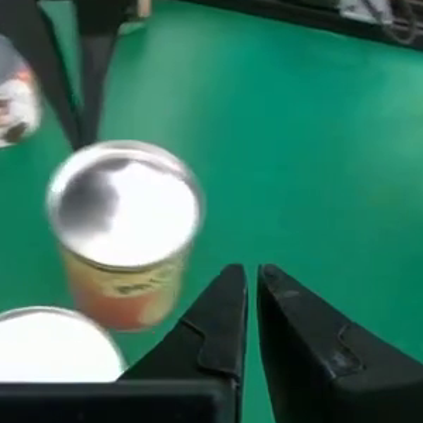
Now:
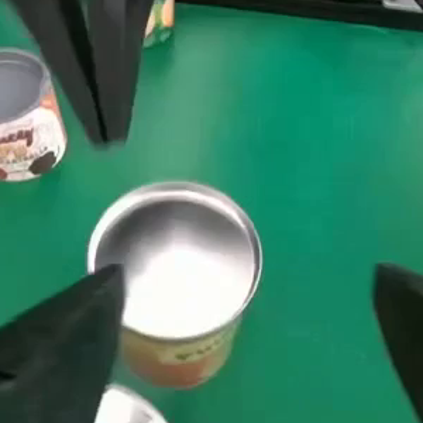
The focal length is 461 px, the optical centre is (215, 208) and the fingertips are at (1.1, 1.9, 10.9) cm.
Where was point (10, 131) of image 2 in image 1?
out of view
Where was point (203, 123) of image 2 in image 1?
[171, 108]
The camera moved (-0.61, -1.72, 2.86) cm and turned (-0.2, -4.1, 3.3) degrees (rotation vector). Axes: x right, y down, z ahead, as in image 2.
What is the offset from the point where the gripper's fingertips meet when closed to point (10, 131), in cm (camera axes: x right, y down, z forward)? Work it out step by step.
In image 1: out of view, so can't triangulate
Depth by eye ≈ 26.6 cm
Right of the camera = (x - centre x) × depth / focal length = (10 - 215) × 26.6 / 461 = -11.8 cm
Down from the camera = (y - centre y) × depth / focal length = (131 - 208) × 26.6 / 461 = -4.4 cm
From the fingertips = (right, down, depth) - fingertips = (-11.8, -4.4, 26.6) - (1.1, 1.9, 10.9) = (-12.9, -6.3, 15.7) cm
Would the fingertips close on that exact spot? no
